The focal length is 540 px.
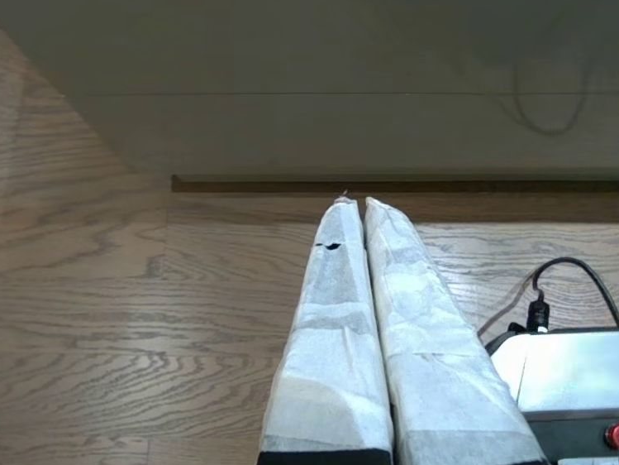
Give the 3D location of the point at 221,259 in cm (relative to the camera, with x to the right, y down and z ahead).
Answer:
(-15.5, 4.8, 93.9)

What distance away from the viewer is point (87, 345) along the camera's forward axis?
2.969 ft

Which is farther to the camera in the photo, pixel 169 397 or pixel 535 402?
pixel 169 397

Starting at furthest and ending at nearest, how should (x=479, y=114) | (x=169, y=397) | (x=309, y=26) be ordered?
1. (x=169, y=397)
2. (x=479, y=114)
3. (x=309, y=26)

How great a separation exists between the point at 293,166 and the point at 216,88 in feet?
0.821

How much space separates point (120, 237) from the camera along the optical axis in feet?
3.142

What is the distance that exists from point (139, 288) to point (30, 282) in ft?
0.640

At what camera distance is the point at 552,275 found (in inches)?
36.22

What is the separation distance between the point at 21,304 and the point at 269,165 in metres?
0.500

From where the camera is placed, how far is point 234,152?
31.49 inches

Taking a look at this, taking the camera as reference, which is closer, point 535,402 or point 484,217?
point 535,402

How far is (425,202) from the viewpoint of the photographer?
0.961 metres

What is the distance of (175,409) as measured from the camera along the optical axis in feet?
2.856

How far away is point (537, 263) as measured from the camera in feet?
3.041

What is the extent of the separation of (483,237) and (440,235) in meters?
0.076

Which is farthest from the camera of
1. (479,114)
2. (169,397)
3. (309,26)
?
(169,397)

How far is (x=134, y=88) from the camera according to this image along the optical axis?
2.045ft

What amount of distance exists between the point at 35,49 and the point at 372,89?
357mm

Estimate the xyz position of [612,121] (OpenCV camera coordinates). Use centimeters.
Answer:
(39.3, -14.4, 69.4)

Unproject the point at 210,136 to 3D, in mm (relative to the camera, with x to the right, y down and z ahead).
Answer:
(-139, -132, 752)

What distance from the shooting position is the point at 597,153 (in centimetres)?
77.9

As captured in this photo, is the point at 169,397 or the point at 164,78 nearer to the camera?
the point at 164,78

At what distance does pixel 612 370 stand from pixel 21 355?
2.938ft
